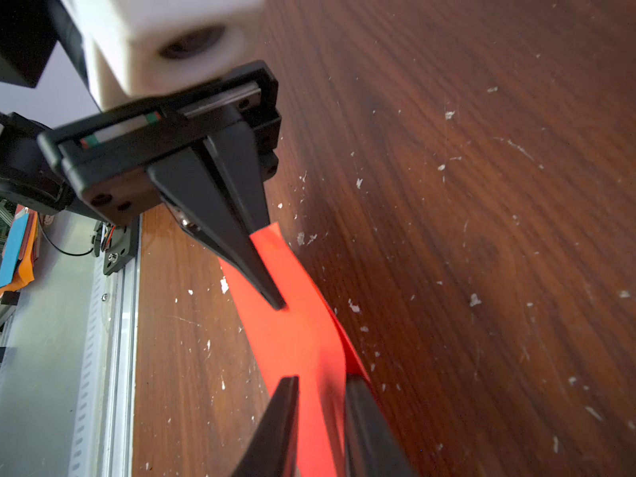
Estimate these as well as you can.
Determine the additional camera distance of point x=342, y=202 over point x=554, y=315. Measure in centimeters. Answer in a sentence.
Taking point x=554, y=315 as the reference, point x=342, y=202 is farther away by 7.2 cm.
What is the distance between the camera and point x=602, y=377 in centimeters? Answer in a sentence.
The range from the camera to point x=602, y=377 is 10.4 cm.
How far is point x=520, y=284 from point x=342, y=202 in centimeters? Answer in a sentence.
A string stretched from point x=520, y=284 to point x=342, y=202 would measure 10.7 cm.
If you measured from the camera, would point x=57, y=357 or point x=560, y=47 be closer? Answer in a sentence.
Of point x=57, y=357 and point x=560, y=47, the one in front from the camera's view is point x=560, y=47.
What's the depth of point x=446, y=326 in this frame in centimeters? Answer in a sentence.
Seen from the camera, point x=446, y=326 lies at a depth of 13.5 cm.
